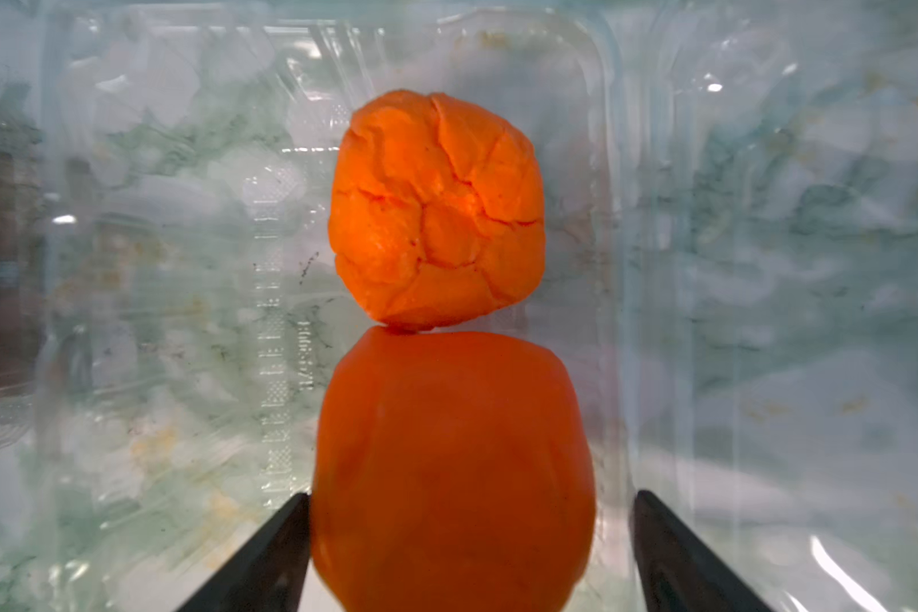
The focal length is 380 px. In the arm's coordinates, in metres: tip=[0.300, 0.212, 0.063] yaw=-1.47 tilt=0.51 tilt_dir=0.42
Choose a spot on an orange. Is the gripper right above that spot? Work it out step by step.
Orange: pixel (438, 184)
Going straight down, the gripper lands at: (462, 514)
Error right in the picture ≈ -0.007 m
Error up in the picture ≈ 0.077 m
Picture right, in the arm's axes = (cos(yaw), sin(yaw)) = (cos(-1.47), sin(-1.47)) = (0.101, -0.995)
Picture up, in the arm's axes = (-sin(yaw), cos(yaw)) = (0.995, 0.101)
Move = error right × picture right + error up × picture up = -0.007 × (0.101, -0.995) + 0.077 × (0.995, 0.101) = (0.076, 0.015) m
New position = tip + move = (0.300, 0.212) + (0.076, 0.015) = (0.376, 0.227) m
Length of the move = √(0.076² + 0.015²) = 0.077 m
Lined up (within 0.02 m)? 0.077 ≥ 0.02, so no
